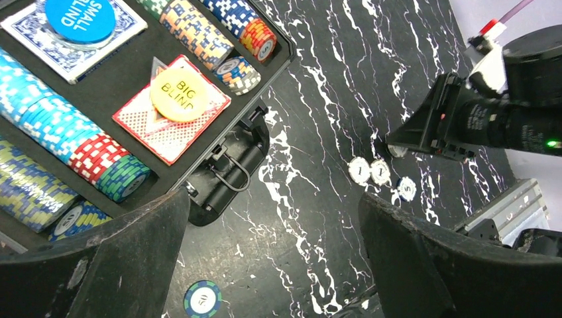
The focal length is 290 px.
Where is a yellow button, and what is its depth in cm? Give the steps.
Location: (179, 95)
Edges: (159, 73), (201, 115)
Apparent size = √((201 − 159)² + (115 − 73)²) = 59 px
Real size ≈ 5.1 cm
Distance = focal length × real size ÷ apparent size = 290 × 5.1 ÷ 59 = 25.1 cm
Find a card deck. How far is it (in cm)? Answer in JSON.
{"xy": [26, 29], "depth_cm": 23.2}
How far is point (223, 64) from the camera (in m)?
0.319
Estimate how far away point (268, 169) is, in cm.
36.6
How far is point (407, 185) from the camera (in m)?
0.459
